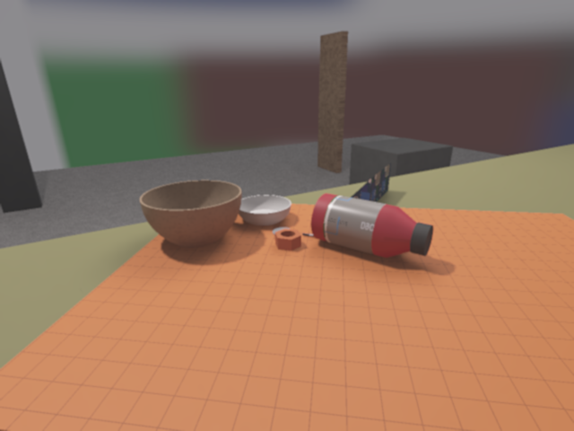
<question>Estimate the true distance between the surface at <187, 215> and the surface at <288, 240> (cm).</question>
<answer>10.4 centimeters</answer>
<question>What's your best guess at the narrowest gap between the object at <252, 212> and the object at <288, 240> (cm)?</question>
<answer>3.4 centimeters</answer>
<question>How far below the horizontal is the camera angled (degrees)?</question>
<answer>21°</answer>
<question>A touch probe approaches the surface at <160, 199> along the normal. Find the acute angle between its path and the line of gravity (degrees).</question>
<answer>78°</answer>
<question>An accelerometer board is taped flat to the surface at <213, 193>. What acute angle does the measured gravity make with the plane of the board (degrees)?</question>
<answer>13°</answer>
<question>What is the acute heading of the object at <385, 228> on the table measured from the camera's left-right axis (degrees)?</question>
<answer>35°</answer>
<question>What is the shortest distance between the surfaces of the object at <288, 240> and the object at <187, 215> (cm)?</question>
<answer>4.5 centimeters</answer>
